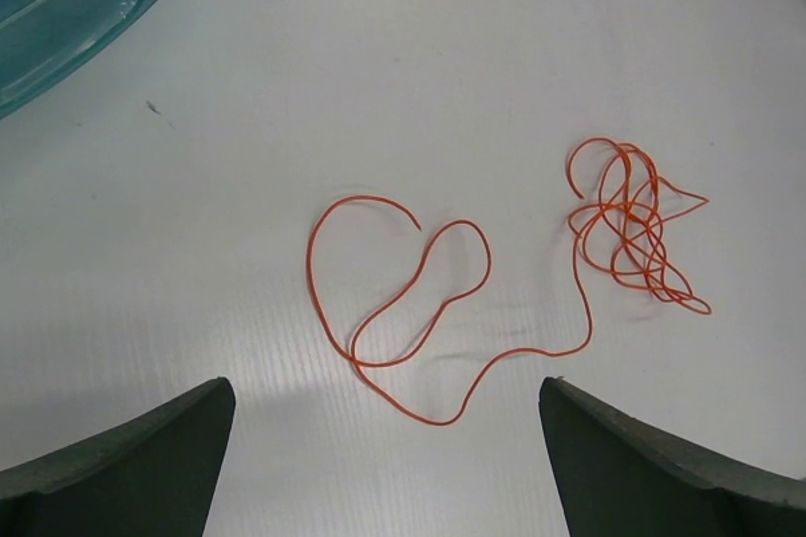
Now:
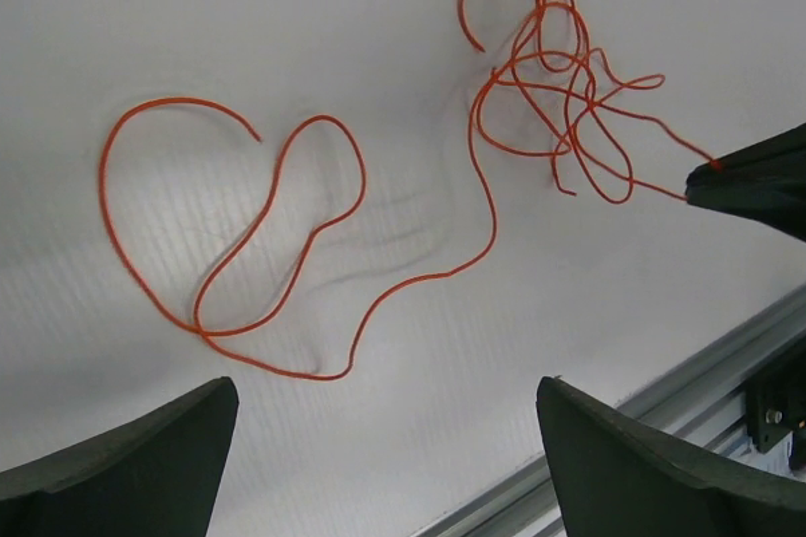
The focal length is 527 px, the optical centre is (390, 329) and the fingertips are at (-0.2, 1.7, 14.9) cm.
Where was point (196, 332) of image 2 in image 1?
[350, 360]
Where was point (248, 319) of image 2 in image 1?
[389, 358]
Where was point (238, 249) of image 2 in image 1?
[390, 305]
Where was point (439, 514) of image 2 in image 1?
out of view
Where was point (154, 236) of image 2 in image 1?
[336, 286]
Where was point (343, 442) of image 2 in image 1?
[443, 483]
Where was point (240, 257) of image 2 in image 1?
[390, 311]
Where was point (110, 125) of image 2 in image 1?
[324, 210]
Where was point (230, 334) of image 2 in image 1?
[374, 366]
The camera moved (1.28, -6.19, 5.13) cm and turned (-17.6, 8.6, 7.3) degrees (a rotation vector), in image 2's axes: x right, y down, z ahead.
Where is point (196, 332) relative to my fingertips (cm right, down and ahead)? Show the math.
In image 1: (350, 360)
Lens distortion: small
With the camera's turn undone = (350, 360) rotated by (17.6, -8.6, -7.3) degrees = (260, 205)
Disparity in y = 205 - 332 = -127 px
Pixels from centre = 205 - 329 = -124 px
Depth = (focal length * move down - pixels from centre * move ahead) / disparity = (527 * (-6.19) - (-124) * 5.13) / (-127) = (-3262.13 - (-636.12)) / (-127) = -2626.01 / (-127) = 20.7 cm
Right of the camera = (x - centre x) * depth / focal length = (196 - 390) * 20.7 / 527 = -7.6 cm
Down from the camera = (y - centre y) * depth / focal length = (332 - 329) * 20.7 / 527 = 0.1 cm
Offset = (right, down, depth) - fingertips = (-7.6, 0.1, 20.7) - (-0.2, 1.7, 14.9) = (-7.4, -1.6, 5.8) cm
Would the fingertips close on that exact spot? no
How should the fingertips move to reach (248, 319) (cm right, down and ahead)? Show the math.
In image 1: (389, 358)
Lens distortion: small
With the camera's turn undone = (389, 358) rotated by (17.6, -8.6, -7.3) degrees = (301, 198)
Disparity in y = 198 - 319 = -121 px
Pixels from centre = 198 - 329 = -131 px
Depth = (focal length * move down - pixels from centre * move ahead) / disparity = (527 * (-6.19) - (-131) * 5.13) / (-121) = (-3262.13 - (-672.03)) / (-121) = -2590.1 / (-121) = 21.4 cm
Right of the camera = (x - centre x) * depth / focal length = (248 - 390) * 21.4 / 527 = -5.8 cm
Down from the camera = (y - centre y) * depth / focal length = (319 - 329) * 21.4 / 527 = -0.4 cm
Offset = (right, down, depth) - fingertips = (-5.8, -0.4, 21.4) - (-0.2, 1.7, 14.9) = (-5.6, -2.1, 6.5) cm
Would the fingertips close on that exact spot? no
